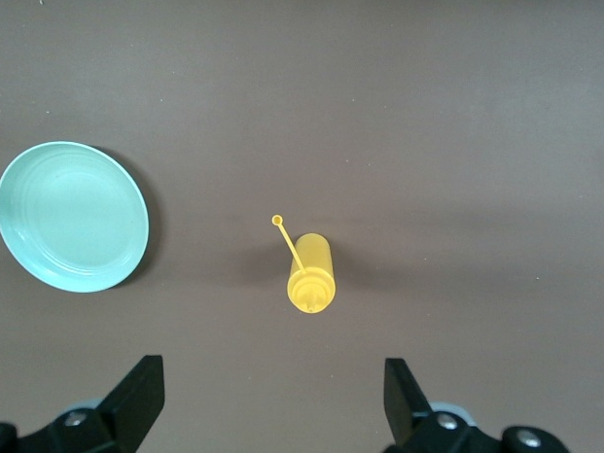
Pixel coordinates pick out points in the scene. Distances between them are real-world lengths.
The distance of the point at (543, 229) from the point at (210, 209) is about 43.5 cm.
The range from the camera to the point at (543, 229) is 48.5 cm.
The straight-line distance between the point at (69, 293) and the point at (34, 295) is 5.3 cm.
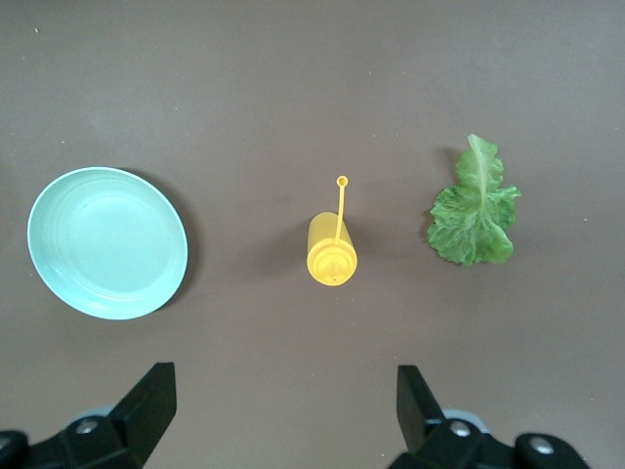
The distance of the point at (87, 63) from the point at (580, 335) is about 74.1 cm.
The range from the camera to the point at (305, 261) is 50.4 cm.
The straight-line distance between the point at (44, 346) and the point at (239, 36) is 49.8 cm.
